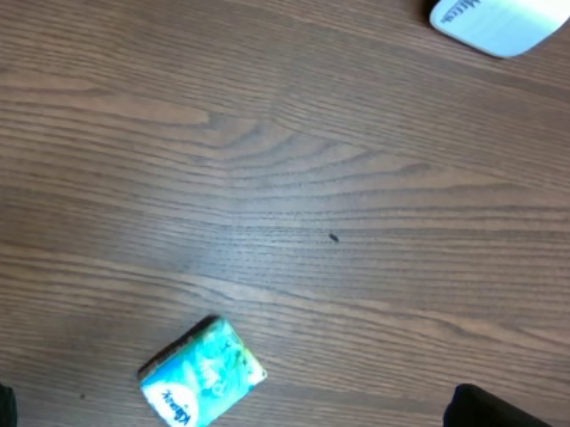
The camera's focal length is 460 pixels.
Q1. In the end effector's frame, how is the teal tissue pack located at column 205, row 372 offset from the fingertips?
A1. The TCP reaches the teal tissue pack located at column 205, row 372 after a tool-frame translation of 0.5 in left, 5.6 in down and 6.7 in forward.

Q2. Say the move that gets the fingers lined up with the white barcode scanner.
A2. Move the gripper 8.2 in right and 2.9 in up.

